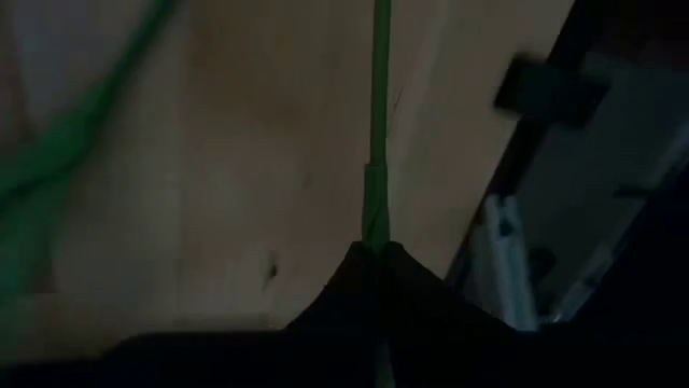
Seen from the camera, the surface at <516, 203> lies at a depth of 20.5 cm.
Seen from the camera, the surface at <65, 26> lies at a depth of 11.1 cm.
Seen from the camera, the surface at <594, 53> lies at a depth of 17.1 cm.
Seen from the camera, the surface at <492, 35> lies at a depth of 15.3 cm.
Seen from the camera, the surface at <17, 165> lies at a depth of 12.4 cm.
